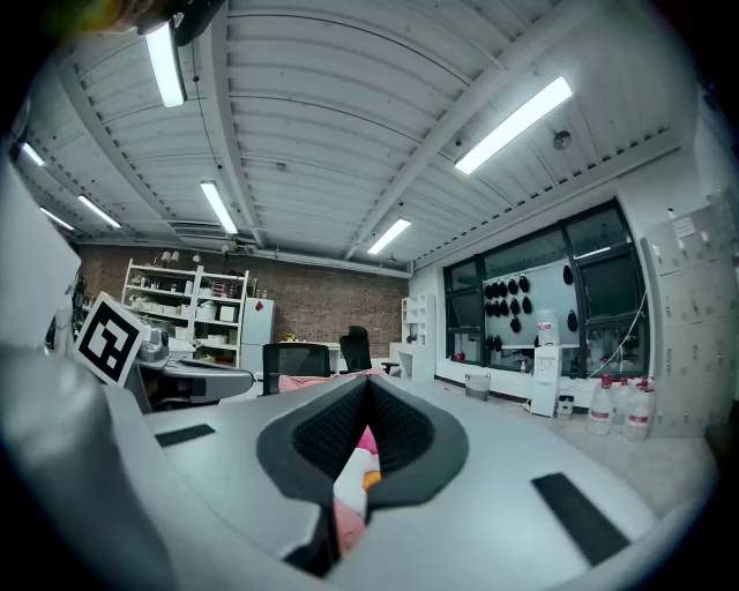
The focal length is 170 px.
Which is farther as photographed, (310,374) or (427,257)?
(427,257)

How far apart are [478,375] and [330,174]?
336.7cm

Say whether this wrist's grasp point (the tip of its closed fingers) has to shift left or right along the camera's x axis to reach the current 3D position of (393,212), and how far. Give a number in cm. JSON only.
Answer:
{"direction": "right", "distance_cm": 37.5}

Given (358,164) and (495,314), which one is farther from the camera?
(495,314)

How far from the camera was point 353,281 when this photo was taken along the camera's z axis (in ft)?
14.477

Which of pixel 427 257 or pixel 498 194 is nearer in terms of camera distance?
pixel 498 194

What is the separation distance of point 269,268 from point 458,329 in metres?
4.418

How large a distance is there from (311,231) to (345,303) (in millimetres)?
1848

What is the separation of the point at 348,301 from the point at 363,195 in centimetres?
256.2

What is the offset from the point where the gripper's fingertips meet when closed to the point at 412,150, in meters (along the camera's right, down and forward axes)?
(0.462, -1.572, 1.444)

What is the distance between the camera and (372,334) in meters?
4.321

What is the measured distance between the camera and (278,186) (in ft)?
6.718

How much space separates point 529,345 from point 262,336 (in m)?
4.531

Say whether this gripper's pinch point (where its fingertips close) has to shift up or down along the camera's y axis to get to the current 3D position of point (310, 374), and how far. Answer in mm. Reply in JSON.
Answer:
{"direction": "down", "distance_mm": 532}

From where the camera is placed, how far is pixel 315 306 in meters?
3.932

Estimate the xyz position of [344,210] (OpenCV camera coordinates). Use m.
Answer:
(-0.412, -1.306, 2.644)

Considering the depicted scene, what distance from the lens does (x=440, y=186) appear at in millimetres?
2031

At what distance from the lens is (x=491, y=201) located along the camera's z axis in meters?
2.152

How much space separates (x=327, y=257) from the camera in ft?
12.799

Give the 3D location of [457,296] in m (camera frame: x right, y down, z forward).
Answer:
(1.933, 0.092, 3.633)

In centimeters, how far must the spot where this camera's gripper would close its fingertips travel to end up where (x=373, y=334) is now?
434.9

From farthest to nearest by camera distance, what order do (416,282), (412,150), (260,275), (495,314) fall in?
1. (416,282)
2. (260,275)
3. (495,314)
4. (412,150)

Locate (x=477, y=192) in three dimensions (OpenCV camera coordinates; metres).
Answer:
(1.496, -1.396, 2.027)

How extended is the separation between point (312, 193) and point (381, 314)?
323.3 cm

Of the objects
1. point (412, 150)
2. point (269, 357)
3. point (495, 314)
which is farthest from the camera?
point (495, 314)

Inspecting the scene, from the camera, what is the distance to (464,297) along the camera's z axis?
11.427 feet

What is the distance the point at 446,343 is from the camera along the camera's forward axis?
365.0 cm
